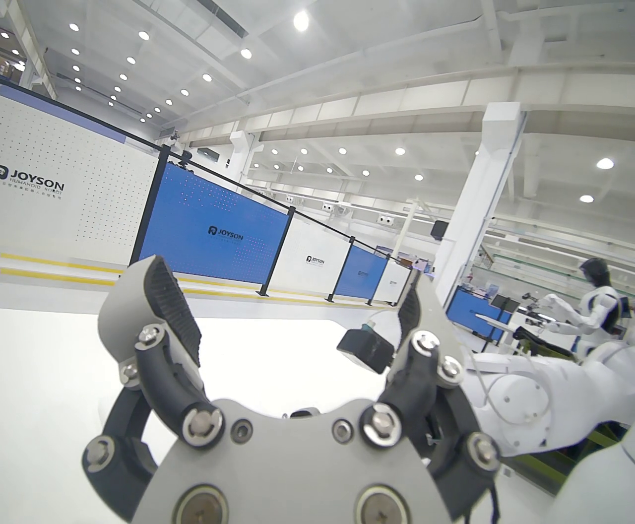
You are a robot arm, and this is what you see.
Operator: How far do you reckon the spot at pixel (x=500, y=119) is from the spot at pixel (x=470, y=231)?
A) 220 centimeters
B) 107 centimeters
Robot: A
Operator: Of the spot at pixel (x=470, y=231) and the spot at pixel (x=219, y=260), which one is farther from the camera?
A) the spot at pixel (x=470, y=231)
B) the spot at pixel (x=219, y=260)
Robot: A
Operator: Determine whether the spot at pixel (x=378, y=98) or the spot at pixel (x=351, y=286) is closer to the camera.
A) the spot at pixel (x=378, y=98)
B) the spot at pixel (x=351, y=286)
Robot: B
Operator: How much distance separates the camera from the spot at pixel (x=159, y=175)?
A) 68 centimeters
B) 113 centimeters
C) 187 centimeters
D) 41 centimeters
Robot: C
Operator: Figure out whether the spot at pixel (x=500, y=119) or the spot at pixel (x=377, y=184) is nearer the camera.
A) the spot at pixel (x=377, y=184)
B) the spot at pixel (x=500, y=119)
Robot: B
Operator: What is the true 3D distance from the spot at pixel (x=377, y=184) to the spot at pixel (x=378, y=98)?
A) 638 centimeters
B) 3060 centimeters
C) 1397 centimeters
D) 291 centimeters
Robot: D
